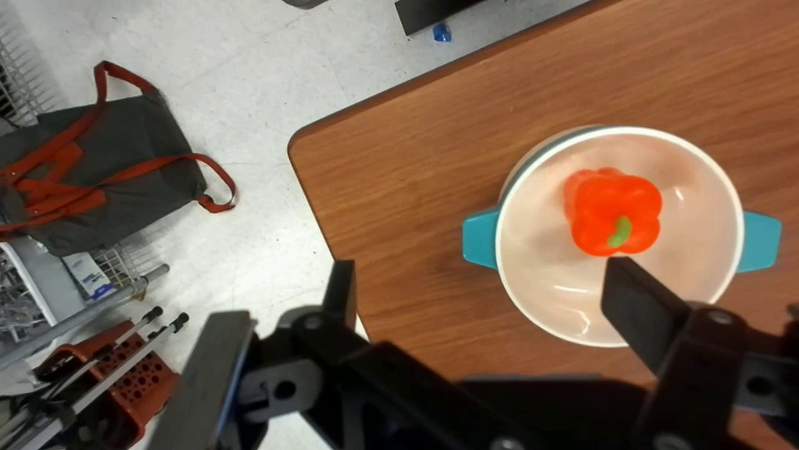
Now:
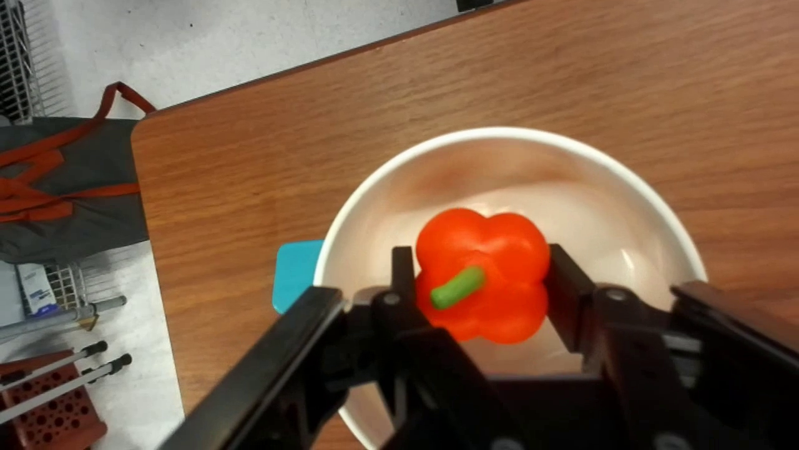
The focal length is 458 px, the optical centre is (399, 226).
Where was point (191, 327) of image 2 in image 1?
[366, 280]
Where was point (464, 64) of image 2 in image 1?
[550, 64]
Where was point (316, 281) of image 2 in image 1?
[497, 240]
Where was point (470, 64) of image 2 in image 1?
[554, 64]
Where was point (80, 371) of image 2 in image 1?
[144, 336]
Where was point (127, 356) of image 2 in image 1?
[184, 315]
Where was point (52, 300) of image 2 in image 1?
[106, 280]
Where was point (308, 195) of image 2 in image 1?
[442, 174]
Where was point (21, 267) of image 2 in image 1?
[67, 258]
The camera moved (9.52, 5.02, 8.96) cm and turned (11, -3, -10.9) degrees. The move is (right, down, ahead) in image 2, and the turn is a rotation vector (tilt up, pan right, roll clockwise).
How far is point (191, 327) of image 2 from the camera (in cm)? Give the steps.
In image 1: (366, 280)
Lens distortion: small
With the camera's turn undone = (366, 280) rotated by (-11, 3, 10.9) degrees = (371, 366)
Parallax in x = 371 - 191 = 180 px
Pixels from centre = 371 - 399 = -28 px
Depth = (focal length * move right - pixels from centre * move ahead) / parallax = (458 * 9.52 - (-28) * 8.96) / 180 = (4360.16 - (-250.88)) / 180 = 4611.04 / 180 = 25.6 cm
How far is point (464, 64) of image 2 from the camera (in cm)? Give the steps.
In image 1: (550, 64)
Lens distortion: small
With the camera's turn undone = (550, 64) rotated by (-11, 3, 10.9) degrees = (589, 187)
Parallax in x = 589 - 464 = 125 px
Pixels from centre = 589 - 399 = 190 px
Depth = (focal length * move right - pixels from centre * move ahead) / parallax = (458 * 9.52 - 190 * 8.96) / 125 = (4360.16 - 1702.4) / 125 = 2657.76 / 125 = 21.3 cm
